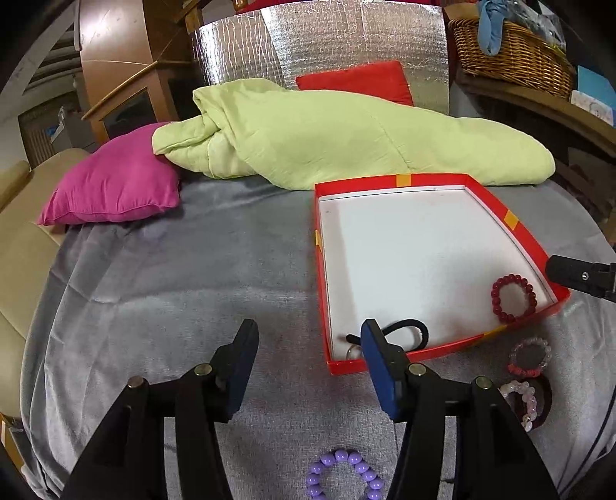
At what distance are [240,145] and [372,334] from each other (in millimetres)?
354

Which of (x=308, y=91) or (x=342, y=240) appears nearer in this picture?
(x=342, y=240)

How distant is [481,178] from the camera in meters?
0.325

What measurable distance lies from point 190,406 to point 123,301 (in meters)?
0.324

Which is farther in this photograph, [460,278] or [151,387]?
[460,278]

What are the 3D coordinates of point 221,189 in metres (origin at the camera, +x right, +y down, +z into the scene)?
(-0.172, -0.149, 0.435)

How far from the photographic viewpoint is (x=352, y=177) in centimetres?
37.7

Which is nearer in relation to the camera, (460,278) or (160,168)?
(460,278)

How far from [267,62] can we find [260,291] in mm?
909

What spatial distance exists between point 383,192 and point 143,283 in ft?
1.303

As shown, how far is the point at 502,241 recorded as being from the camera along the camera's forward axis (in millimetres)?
230

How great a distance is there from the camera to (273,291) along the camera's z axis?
24.9cm

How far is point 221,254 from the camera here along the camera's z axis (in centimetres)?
31.1

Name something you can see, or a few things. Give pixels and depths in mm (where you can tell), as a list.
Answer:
- magenta pillow (116, 189): 350 mm
- black hair tie (408, 331)
- grey bedcover (173, 277): 293 mm
- purple bead bracelet (343, 477)
- wicker basket (512, 50)
- red cushion (358, 81): 655 mm

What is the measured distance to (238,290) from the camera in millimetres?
257

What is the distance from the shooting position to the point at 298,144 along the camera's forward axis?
342 millimetres

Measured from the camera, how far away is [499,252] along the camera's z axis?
219 mm

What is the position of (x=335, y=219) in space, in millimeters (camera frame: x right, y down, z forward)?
(37, -60, 314)
